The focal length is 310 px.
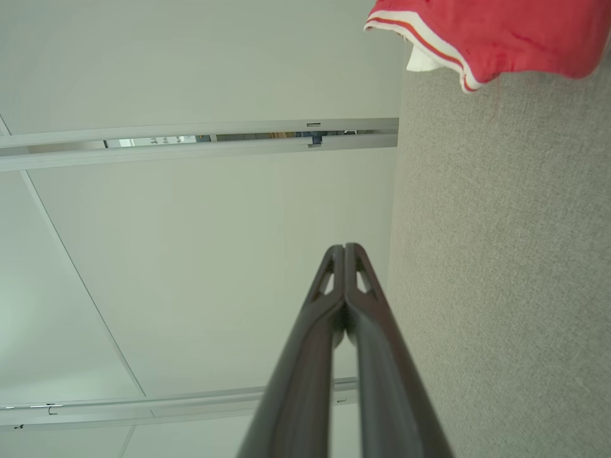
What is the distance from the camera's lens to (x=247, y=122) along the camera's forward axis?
2.635ft

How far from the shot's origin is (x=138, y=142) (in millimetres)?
810

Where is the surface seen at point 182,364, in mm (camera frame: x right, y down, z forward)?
(-460, 509, 1214)

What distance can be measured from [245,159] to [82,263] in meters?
0.601

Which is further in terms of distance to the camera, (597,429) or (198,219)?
(198,219)

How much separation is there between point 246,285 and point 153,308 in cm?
32.3

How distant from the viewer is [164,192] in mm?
874

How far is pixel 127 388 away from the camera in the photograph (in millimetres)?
1275

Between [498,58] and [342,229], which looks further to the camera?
[342,229]

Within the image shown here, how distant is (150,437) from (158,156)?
1100mm

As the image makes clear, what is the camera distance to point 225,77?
0.750 meters

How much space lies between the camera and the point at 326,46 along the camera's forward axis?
0.713 metres

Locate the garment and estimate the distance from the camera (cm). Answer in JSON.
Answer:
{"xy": [500, 38], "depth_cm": 12.5}

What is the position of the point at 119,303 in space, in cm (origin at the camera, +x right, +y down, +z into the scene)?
(-60.3, 24.3, 106.0)

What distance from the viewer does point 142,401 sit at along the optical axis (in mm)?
1308

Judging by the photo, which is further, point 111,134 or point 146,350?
point 146,350

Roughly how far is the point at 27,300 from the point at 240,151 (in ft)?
2.855

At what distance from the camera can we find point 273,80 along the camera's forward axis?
0.756 meters
